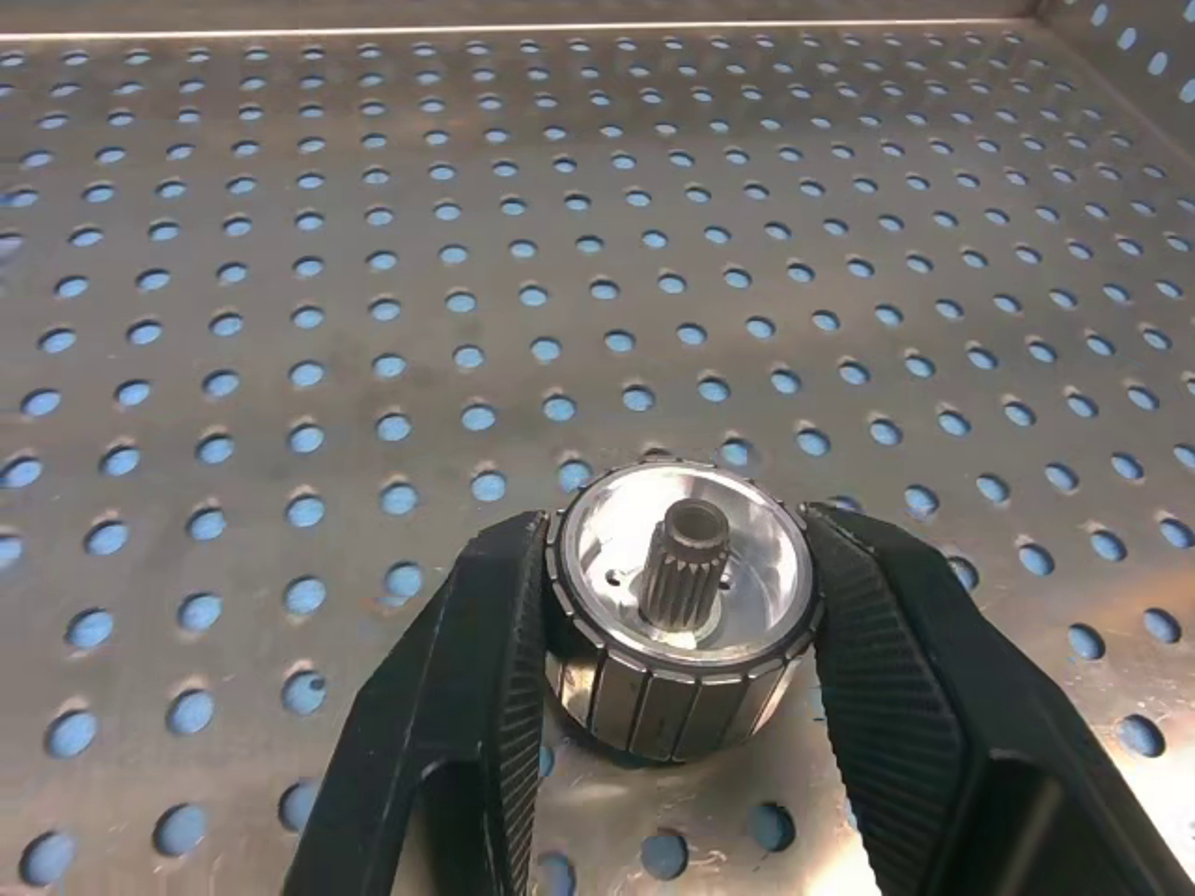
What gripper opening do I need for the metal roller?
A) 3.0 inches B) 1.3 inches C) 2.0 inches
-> B
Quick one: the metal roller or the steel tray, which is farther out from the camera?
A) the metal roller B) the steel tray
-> B
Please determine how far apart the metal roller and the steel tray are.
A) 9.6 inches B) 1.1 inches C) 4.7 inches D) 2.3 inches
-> C
